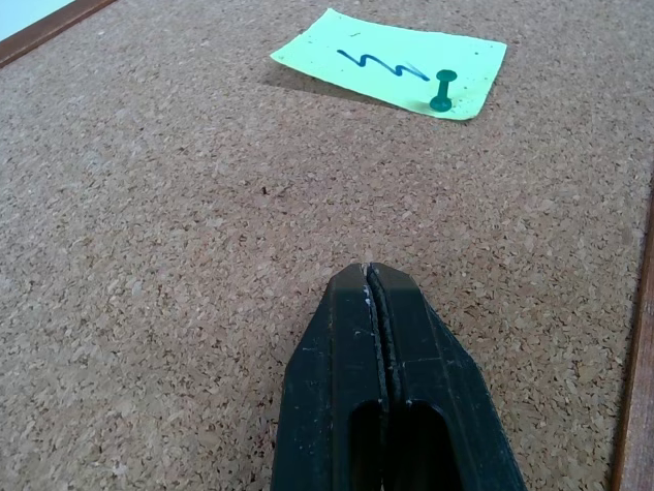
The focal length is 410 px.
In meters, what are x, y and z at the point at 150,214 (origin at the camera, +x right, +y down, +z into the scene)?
(-0.055, -0.010, 0.127)

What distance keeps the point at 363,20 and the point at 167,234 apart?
137mm

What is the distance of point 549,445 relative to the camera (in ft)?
0.269

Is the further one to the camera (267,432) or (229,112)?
(229,112)

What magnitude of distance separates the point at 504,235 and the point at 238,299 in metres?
0.075

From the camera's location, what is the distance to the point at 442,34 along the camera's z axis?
17.5 centimetres

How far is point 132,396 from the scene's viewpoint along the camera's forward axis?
0.095 meters

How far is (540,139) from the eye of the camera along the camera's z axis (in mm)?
134

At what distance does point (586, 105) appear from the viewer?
142mm

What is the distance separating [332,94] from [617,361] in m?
0.124

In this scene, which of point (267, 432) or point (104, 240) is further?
point (104, 240)

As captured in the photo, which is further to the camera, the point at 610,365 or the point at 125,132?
the point at 125,132

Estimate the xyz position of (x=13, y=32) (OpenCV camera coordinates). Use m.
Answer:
(-0.159, -0.108, 0.205)

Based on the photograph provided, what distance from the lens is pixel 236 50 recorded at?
0.180 metres

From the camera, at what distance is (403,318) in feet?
0.245

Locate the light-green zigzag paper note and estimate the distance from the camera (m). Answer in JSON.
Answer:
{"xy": [394, 72], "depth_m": 0.161}

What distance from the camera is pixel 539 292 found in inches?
4.02

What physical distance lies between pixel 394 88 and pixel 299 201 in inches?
2.54
